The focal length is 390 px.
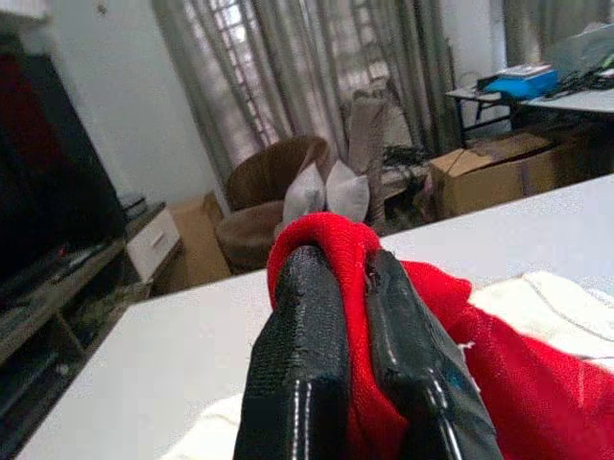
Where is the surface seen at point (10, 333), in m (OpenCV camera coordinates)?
(-0.721, 0.252, 0.925)

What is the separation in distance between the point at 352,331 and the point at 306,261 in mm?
18

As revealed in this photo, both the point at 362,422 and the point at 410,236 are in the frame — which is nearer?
the point at 362,422

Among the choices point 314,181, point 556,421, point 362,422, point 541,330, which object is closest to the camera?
point 362,422

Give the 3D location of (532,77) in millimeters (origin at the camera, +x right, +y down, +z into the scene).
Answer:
(762, -518, 1319)

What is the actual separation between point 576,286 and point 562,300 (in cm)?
3.2

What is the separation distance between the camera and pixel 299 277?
0.071 meters

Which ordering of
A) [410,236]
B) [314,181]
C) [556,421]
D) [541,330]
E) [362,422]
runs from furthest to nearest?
[314,181] → [410,236] → [541,330] → [556,421] → [362,422]

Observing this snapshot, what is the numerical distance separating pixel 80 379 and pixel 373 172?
1036 millimetres

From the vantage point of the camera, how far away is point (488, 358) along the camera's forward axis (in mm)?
102

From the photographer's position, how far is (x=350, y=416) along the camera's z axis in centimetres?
5.9

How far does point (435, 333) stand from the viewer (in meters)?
0.064

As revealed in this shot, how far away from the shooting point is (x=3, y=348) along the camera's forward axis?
888 millimetres

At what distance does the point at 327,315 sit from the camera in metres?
0.064

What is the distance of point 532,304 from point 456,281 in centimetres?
32.2

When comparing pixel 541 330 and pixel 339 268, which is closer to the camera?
pixel 339 268

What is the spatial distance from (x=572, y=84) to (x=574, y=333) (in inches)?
50.43

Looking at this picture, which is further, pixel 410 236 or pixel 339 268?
pixel 410 236

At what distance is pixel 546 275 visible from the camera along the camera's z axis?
0.404m

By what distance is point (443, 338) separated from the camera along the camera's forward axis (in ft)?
0.211

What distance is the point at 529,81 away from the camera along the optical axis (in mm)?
1314

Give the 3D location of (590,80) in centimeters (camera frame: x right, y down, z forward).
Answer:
(90.2, -47.5, 124.1)

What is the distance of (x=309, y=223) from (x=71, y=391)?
2.132 ft
